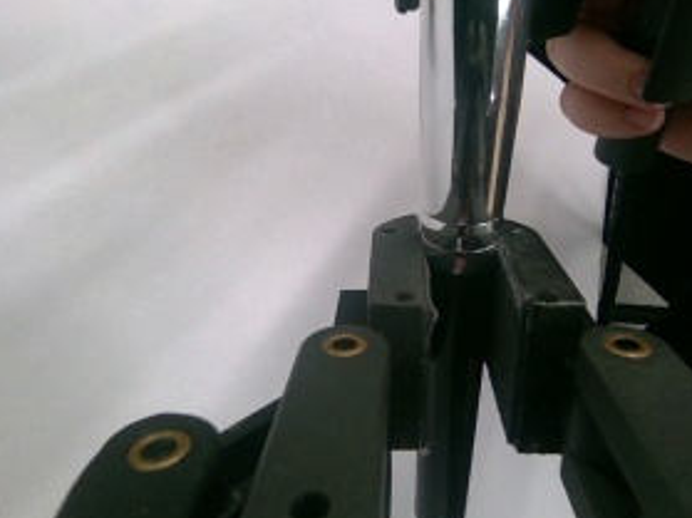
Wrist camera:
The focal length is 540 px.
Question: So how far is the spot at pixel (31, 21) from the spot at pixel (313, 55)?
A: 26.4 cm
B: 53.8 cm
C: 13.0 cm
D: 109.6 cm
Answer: C

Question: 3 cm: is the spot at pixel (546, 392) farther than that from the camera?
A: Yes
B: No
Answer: A

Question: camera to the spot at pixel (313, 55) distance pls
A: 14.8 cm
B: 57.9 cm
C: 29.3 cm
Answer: C

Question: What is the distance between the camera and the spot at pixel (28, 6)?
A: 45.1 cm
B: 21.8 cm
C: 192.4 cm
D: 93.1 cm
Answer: B

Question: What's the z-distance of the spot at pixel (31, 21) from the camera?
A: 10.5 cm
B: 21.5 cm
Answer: B

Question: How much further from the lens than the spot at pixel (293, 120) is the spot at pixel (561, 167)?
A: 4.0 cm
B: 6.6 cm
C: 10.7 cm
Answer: C

